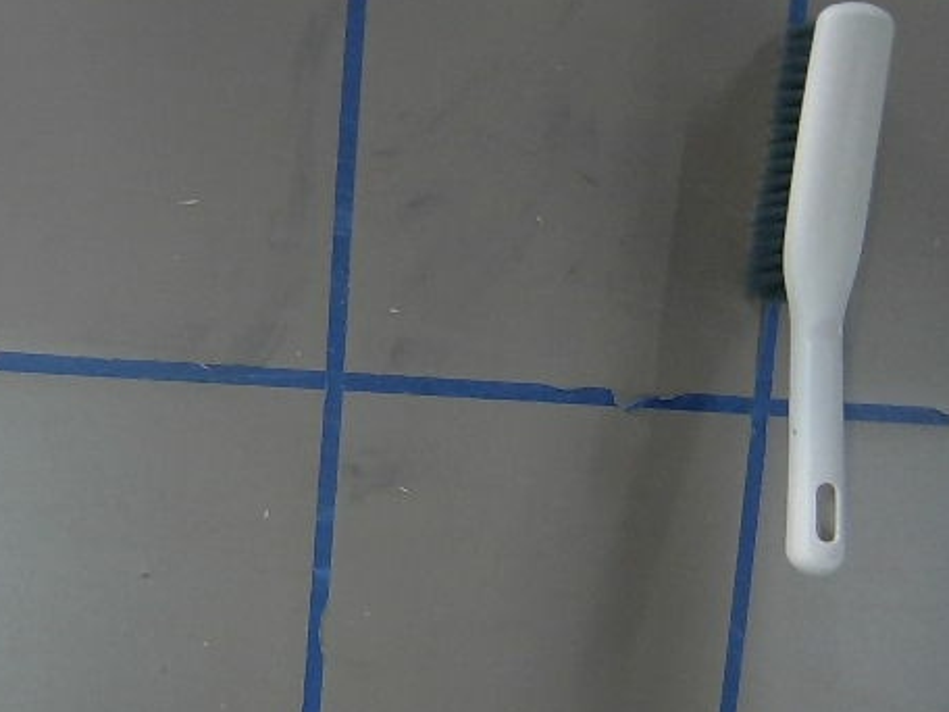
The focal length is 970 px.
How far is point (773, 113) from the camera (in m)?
0.518
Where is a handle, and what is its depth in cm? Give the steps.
Pixel: (816, 492)
Edge pixels: (814, 571), (821, 325)
Apparent size = sqrt((821 - 814)^2 + (571 - 325)^2) = 246 px
Real size: about 11.9 cm
Depth = focal length * real size / apparent size = 970 * 11.9 / 246 = 46.9 cm
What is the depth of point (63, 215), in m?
0.489
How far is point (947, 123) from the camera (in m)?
0.528
